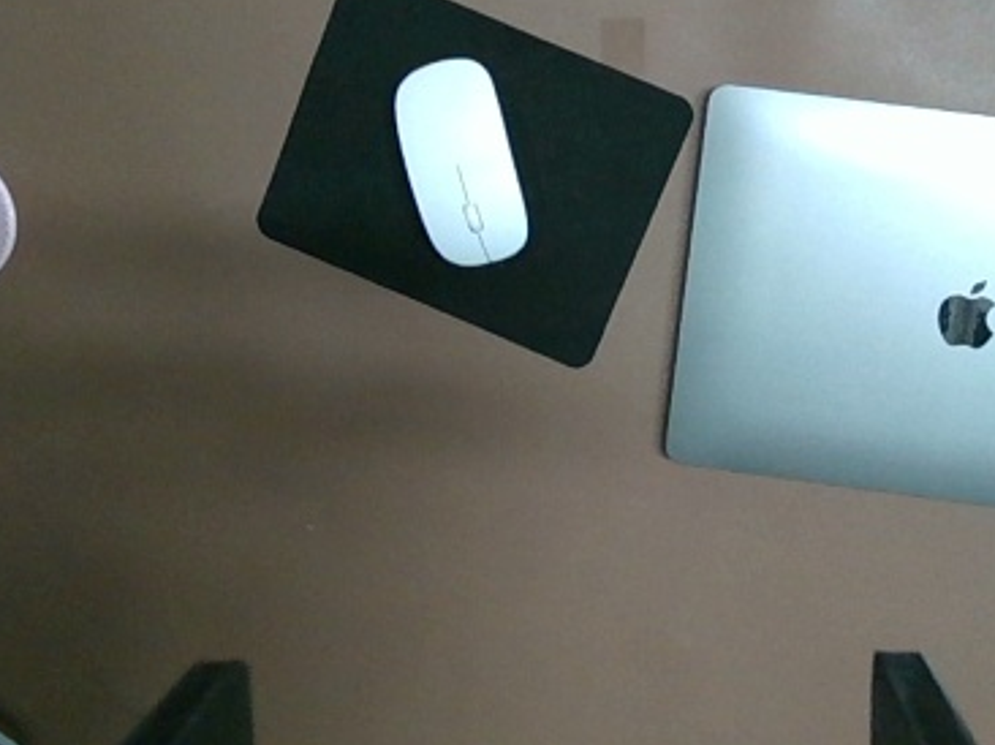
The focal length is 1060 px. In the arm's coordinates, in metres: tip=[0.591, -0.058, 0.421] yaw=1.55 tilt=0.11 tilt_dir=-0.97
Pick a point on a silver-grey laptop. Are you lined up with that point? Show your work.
Silver-grey laptop: pixel (961, 308)
Spot straight below the gripper: (681, 278)
Error right in the image ≈ 0.151 m
Error up in the image ≈ -0.017 m
Image right, in the arm's axes = (cos(yaw), sin(yaw)) = (cos(1.55), sin(1.55)) = (0.021, 1.000)
Image up, in the arm's axes = (-sin(yaw), cos(yaw)) = (-1.000, 0.021)
Move = error right · image right + error up · image up = 0.151 · (0.021, 1.000) + (-0.017) · (-1.000, 0.021) = (0.020, 0.151) m
Target = tip + move = (0.591, -0.058) + (0.020, 0.151) = (0.611, 0.093) m
Distance to move = √(0.020² + 0.151²) = 0.152 m
Lined up (within 0.02 m)? 0.152 ≥ 0.02, so no
